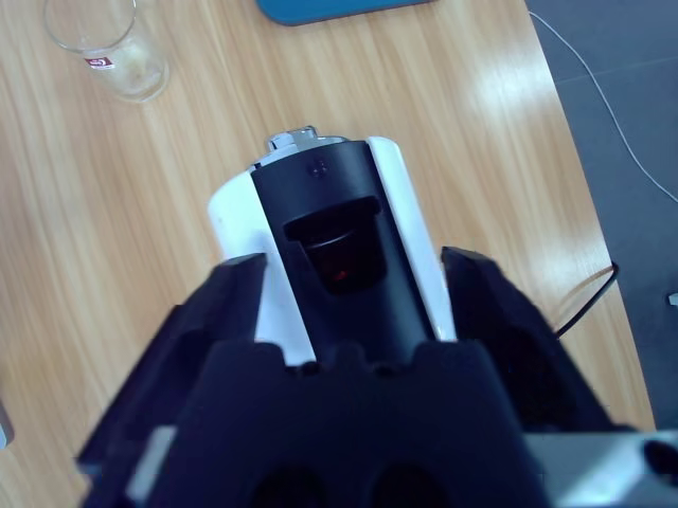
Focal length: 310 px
depth of pixel [440, 82] 369mm
depth of pixel [22, 288] 292mm
depth of pixel [623, 411] 405mm
depth of pixel [30, 407] 290mm
depth of pixel [359, 72] 353mm
